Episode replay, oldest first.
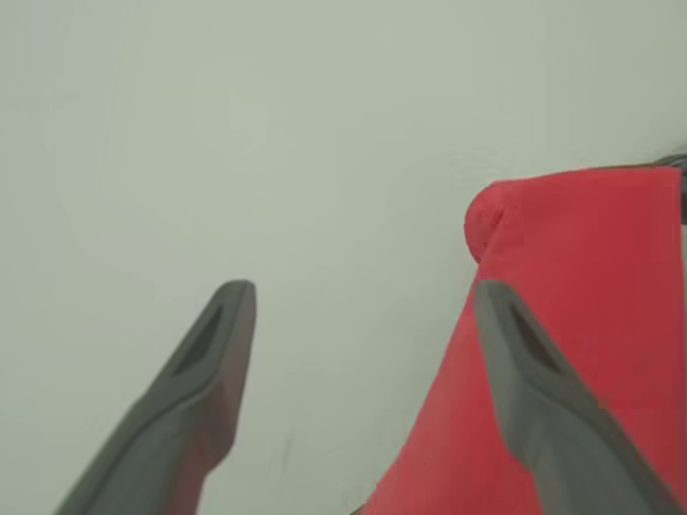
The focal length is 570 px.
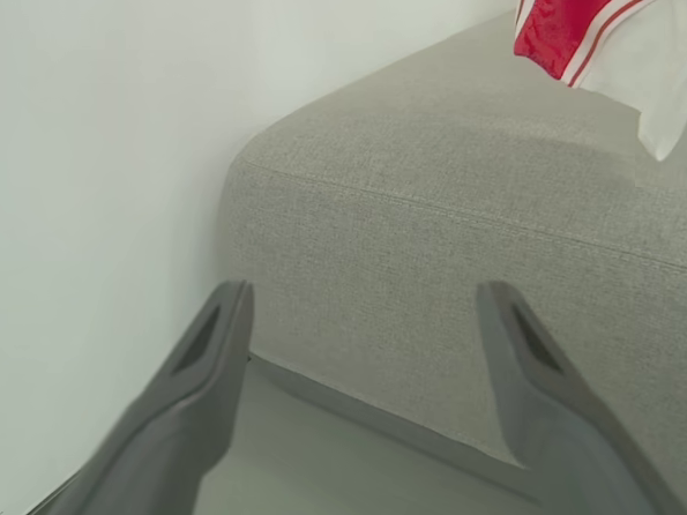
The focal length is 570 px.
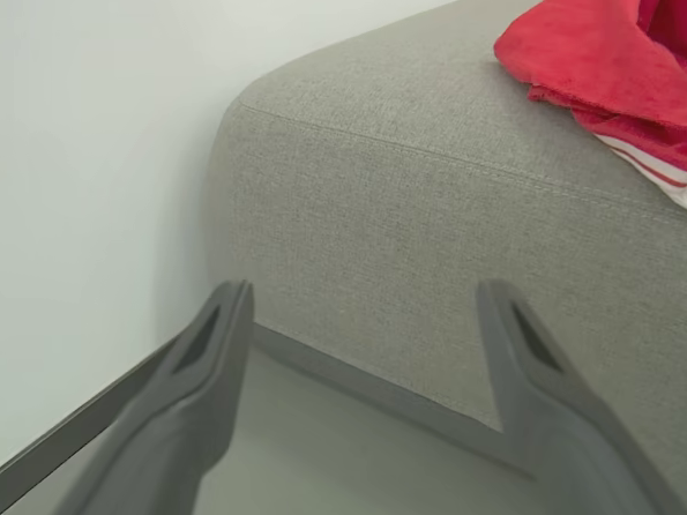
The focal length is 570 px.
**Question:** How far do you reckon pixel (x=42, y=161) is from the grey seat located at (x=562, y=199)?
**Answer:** about 39.4cm

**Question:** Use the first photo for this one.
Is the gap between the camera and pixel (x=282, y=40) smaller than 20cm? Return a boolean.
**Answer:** false

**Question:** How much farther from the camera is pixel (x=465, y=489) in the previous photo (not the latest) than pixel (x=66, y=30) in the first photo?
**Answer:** 19.4cm

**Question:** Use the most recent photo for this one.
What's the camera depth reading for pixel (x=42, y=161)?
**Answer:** about 44.9cm

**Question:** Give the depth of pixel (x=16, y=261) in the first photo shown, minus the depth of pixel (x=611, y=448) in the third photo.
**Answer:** 36.3cm

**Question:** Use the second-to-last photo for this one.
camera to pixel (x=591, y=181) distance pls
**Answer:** about 41.6cm

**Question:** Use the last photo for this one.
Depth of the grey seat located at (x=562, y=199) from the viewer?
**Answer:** about 38.0cm

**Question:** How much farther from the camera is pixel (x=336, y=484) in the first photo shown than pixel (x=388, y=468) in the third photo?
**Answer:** 12.1cm

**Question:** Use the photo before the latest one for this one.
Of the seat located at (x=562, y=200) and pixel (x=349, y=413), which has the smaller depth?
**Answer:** the seat located at (x=562, y=200)

